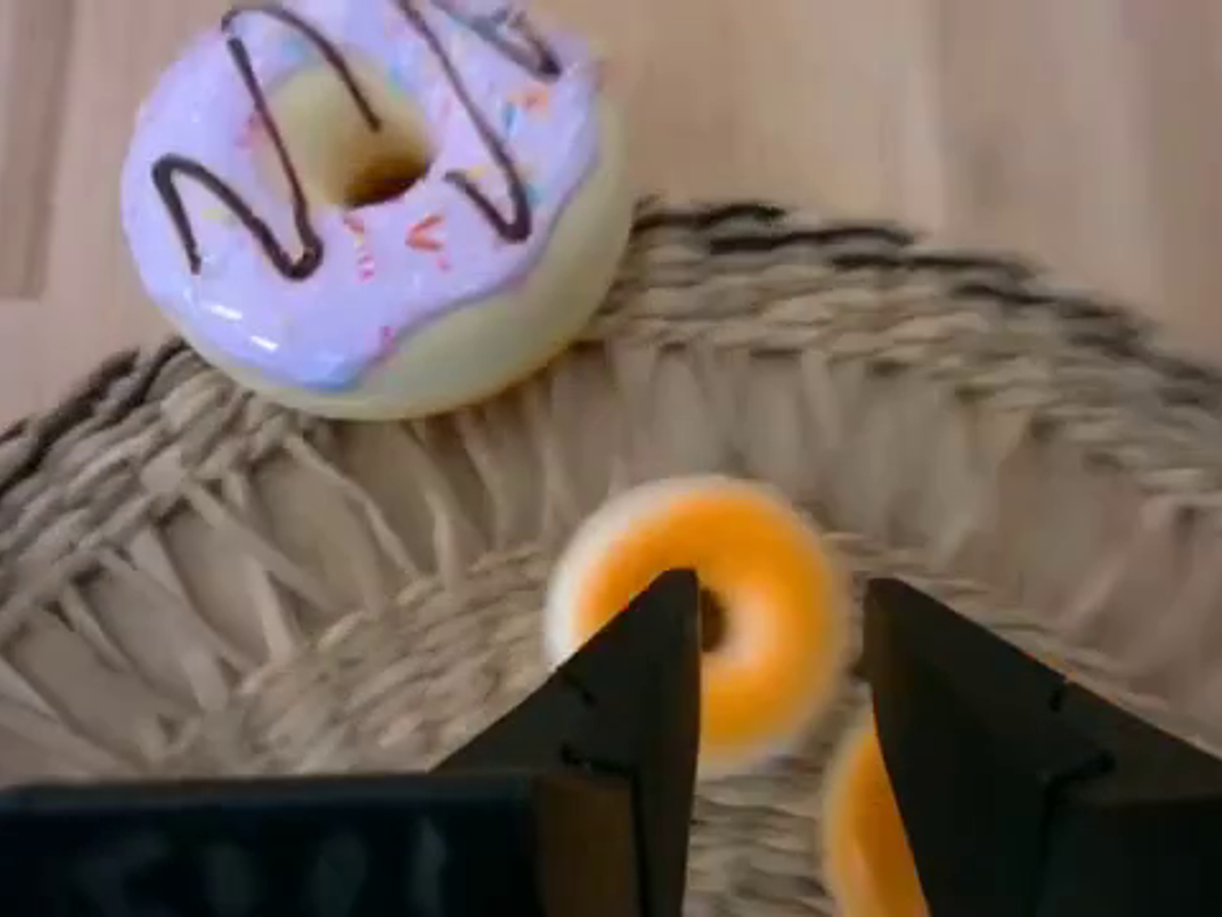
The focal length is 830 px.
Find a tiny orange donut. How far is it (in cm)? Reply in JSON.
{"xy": [714, 526], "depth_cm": 13.7}
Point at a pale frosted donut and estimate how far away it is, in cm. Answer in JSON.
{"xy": [380, 202], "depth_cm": 14.2}
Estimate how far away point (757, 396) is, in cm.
16.6
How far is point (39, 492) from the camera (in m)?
0.148
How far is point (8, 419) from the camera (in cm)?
15.0
